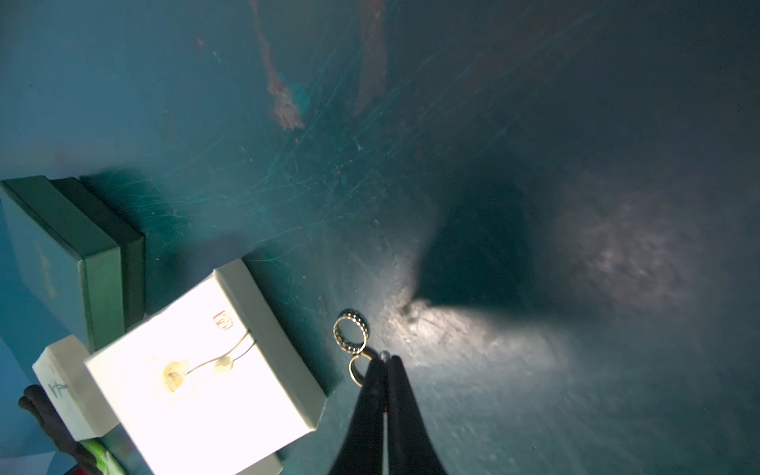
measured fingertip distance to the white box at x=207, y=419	10.2 cm
